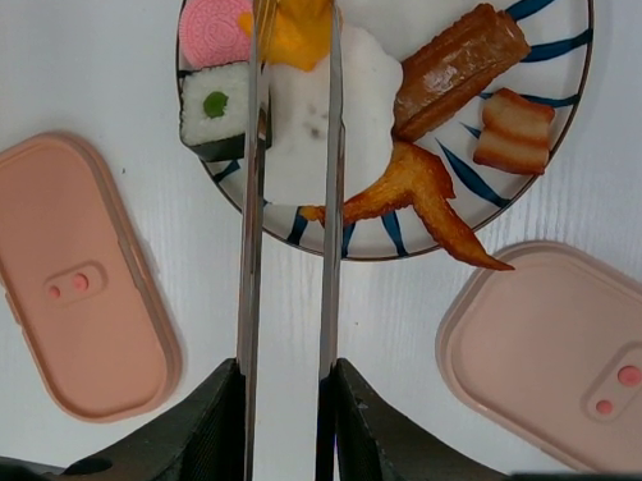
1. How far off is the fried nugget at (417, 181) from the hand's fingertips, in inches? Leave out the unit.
5.3
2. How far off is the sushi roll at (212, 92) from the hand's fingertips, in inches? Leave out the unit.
6.3
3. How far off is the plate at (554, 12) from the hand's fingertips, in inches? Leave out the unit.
8.3
